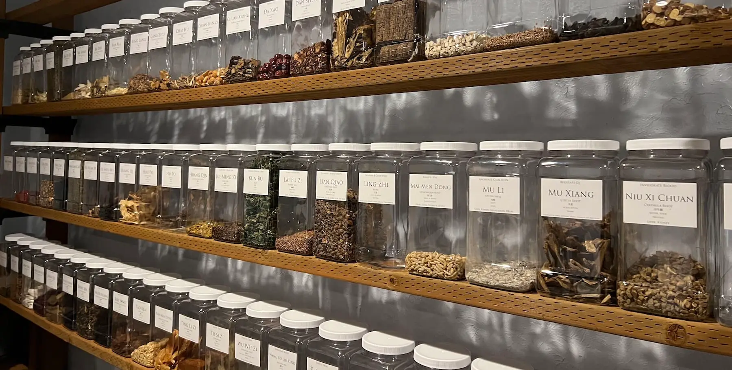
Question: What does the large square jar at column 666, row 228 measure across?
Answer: 116 millimeters

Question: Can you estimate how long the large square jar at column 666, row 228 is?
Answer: 235 millimeters

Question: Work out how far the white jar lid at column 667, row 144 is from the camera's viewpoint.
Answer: 840 millimeters

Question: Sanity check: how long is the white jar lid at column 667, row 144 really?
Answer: 112 millimeters

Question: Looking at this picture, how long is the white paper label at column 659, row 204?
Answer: 95 millimeters

